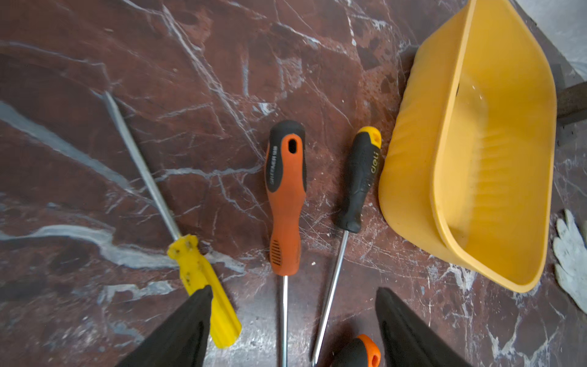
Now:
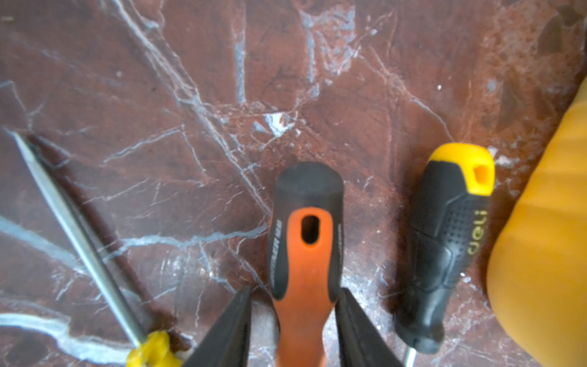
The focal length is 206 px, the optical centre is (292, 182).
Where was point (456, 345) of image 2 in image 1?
[372, 246]
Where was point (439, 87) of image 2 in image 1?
[343, 101]
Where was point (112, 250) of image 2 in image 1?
[156, 177]
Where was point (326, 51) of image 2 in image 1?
[289, 76]
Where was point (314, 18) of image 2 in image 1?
[282, 61]
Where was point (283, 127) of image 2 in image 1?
[269, 110]
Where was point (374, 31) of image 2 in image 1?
[311, 71]
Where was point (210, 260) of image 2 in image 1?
[224, 186]
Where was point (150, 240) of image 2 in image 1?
[185, 171]
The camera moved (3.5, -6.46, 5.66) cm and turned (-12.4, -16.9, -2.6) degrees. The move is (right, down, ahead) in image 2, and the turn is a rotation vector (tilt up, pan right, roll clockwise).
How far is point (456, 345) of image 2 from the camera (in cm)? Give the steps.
In image 1: (372, 246)
Lens distortion: small, but non-square pixels can throw off triangulation
Depth by eye ≈ 11.6 cm
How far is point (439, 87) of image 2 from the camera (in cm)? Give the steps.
In image 1: (343, 101)
Lens distortion: small, but non-square pixels can throw off triangulation
Depth by eye ≈ 9.7 cm
